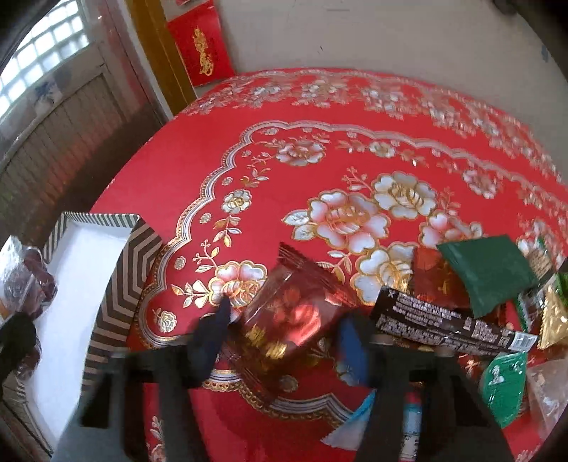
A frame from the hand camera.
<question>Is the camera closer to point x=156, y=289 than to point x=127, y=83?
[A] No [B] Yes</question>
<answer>B</answer>
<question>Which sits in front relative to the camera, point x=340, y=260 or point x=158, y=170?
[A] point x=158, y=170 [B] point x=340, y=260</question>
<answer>B</answer>
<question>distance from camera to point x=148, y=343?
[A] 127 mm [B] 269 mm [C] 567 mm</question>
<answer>A</answer>
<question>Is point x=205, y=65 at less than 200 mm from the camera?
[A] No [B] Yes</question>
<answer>A</answer>
